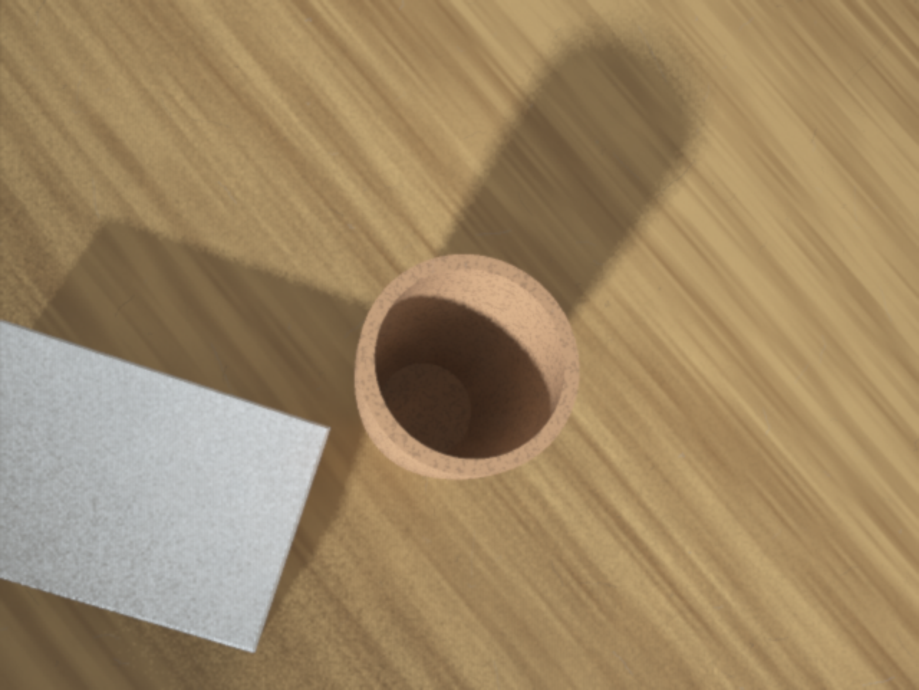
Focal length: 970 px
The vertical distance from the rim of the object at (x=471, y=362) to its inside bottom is 6 cm.
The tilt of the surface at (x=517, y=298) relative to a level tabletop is 87°.
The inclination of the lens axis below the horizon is 72°.
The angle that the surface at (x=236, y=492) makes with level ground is 0°.
